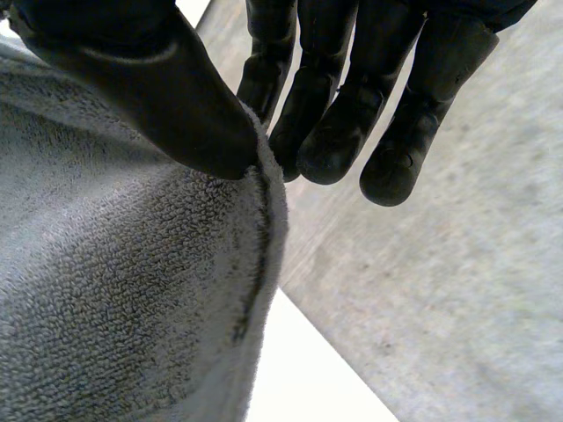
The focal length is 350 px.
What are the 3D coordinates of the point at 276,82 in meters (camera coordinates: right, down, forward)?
(-0.001, -0.053, 0.147)

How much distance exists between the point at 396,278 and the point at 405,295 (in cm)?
3.1

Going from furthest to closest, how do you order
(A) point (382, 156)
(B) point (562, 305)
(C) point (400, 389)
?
1. (C) point (400, 389)
2. (B) point (562, 305)
3. (A) point (382, 156)

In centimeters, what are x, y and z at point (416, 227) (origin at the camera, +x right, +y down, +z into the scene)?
(22.4, 3.1, 56.1)

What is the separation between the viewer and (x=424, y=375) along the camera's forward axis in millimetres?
543

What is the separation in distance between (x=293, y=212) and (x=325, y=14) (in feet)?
1.86

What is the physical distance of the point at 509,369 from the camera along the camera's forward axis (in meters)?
0.49

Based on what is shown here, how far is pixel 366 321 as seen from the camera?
59.5cm

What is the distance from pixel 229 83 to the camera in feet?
2.58

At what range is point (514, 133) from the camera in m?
0.50

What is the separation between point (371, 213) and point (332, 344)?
9.68 inches

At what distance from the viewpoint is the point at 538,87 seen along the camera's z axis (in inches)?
19.16

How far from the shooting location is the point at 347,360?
0.61 m

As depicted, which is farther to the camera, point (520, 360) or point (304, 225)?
point (304, 225)

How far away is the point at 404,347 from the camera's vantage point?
1.840 ft

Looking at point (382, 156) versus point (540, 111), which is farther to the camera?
point (540, 111)

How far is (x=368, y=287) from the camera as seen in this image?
59.7 cm

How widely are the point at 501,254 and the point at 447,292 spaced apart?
3.76 inches

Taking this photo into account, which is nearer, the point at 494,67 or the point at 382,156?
the point at 382,156

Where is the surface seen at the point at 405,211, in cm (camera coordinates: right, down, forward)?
(21.1, 0.5, 57.1)

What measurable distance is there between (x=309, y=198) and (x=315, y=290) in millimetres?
174

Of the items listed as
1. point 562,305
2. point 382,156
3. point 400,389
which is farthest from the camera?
point 400,389

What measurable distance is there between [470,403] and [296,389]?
261 mm
